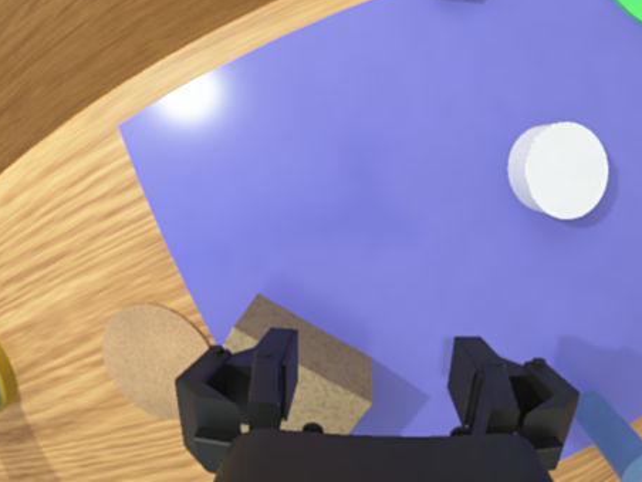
1. If the gripper were to line up with the cylinder at [615, 438], would it shift left or right?
right
2. Up or down from the gripper's aim in the wrist cam: how far to point [156, 174]? (in meters) Digits only. Positive means down.
-0.066
3. For the cylinder at [558, 169], what's the left/right correction for the gripper? (in meters) Digits only. Count right as positive.
0.107
4. Check whether point [67, 475] sits less than 0.3 meters away from the jaw tips. (yes/no)
no
